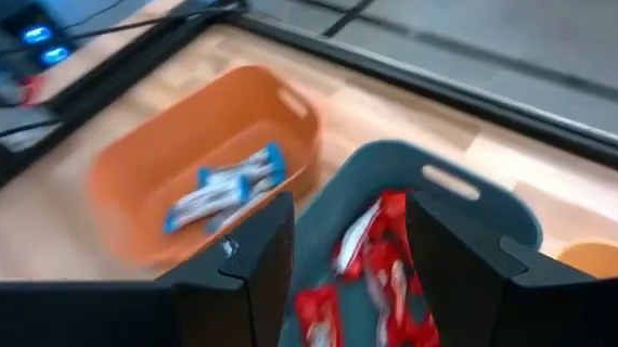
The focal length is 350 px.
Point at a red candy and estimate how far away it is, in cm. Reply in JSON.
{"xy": [317, 307], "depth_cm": 27.6}
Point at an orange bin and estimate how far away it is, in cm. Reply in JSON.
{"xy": [605, 259], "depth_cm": 21.9}
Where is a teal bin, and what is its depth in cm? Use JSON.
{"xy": [384, 167], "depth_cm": 30.4}
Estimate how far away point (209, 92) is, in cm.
37.1
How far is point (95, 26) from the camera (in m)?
2.363
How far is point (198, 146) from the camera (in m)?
0.395
